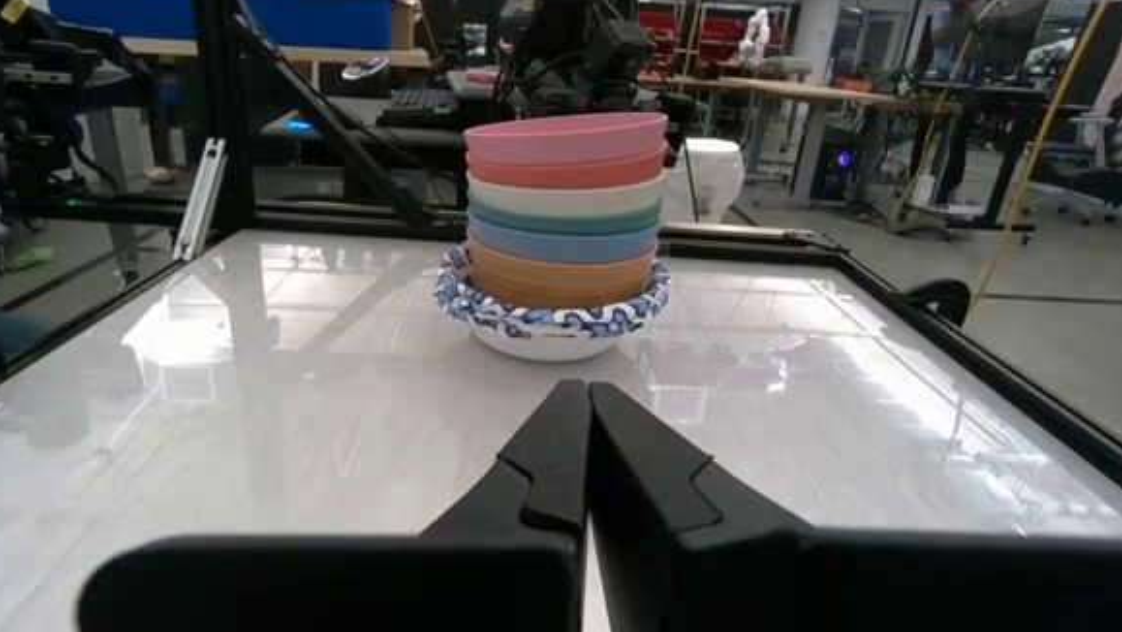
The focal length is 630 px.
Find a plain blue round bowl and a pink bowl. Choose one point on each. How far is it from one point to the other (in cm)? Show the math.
Plain blue round bowl: at (535, 247), depth ≈ 46.8 cm
Pink bowl: at (574, 140), depth ≈ 43.6 cm
Difference in the image plane ≈ 7.6 cm
Depth difference = 46.8 - 43.6 = 3.2 cm
Distance = sqrt(difference in the image plane^2 + depth difference^2) = sqrt(7.6^2 + 3.2^2) = 8.2 cm
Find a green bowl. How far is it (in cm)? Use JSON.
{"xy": [628, 221], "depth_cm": 47.2}
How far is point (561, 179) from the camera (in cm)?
44.5
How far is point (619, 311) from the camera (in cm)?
48.5
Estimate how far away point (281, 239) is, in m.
0.815
